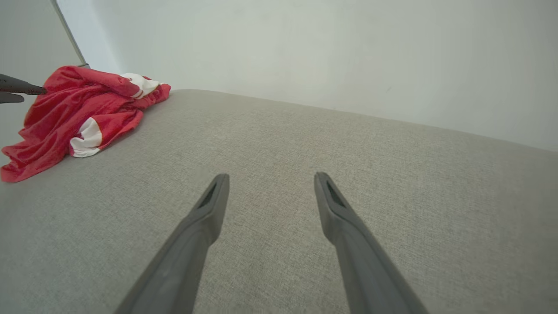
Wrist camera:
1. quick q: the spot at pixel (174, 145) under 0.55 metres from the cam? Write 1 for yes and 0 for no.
1
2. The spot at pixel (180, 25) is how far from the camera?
67.5 centimetres
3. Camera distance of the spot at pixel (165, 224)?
20.7 centimetres
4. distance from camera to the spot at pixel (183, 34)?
68.9 centimetres
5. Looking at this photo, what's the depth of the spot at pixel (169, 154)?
29.1 centimetres
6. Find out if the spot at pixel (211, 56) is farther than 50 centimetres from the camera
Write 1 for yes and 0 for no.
1
